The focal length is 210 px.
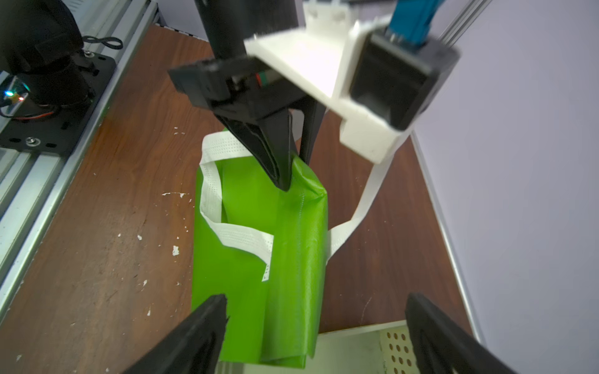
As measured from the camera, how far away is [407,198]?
56.0cm

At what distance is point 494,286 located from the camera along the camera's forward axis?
1.387 feet

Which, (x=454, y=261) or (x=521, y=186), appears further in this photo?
(x=454, y=261)

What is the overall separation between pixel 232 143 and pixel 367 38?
14.5cm

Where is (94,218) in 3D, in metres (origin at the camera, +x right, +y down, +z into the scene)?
(-0.296, 0.041, 0.291)

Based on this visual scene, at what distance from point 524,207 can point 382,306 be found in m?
0.32

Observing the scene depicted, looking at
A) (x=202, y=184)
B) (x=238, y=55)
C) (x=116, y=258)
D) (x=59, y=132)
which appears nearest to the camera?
(x=238, y=55)

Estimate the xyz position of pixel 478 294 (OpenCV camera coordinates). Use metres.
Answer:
(0.367, 0.214, 0.448)

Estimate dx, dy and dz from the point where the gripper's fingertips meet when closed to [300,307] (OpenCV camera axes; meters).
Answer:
(-0.004, 0.018, 0.032)

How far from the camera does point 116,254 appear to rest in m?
0.28

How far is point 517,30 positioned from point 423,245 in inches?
18.49

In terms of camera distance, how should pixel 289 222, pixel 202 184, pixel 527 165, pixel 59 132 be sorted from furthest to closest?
pixel 527 165, pixel 59 132, pixel 202 184, pixel 289 222

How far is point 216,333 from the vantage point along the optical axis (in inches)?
3.36

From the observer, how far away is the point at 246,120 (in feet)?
0.43

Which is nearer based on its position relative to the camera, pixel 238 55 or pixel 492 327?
pixel 238 55

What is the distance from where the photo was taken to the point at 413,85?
0.250 ft

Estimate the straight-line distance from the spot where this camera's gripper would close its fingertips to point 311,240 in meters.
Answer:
0.05

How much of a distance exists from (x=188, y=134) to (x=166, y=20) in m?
0.34

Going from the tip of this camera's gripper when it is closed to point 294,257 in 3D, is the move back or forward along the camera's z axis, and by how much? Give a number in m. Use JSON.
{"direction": "forward", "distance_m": 0.051}

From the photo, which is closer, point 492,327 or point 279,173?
point 279,173

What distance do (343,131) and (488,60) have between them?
1.974 feet

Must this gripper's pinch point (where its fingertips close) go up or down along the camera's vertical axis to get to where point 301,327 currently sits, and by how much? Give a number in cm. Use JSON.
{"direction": "down", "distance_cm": 2.6}

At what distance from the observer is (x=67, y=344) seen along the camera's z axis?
0.23 meters

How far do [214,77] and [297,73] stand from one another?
43mm

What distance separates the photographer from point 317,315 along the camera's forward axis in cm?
12.4

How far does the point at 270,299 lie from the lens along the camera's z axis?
145 millimetres

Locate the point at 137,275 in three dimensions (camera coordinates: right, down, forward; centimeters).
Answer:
(-22.9, 11.1, 28.2)
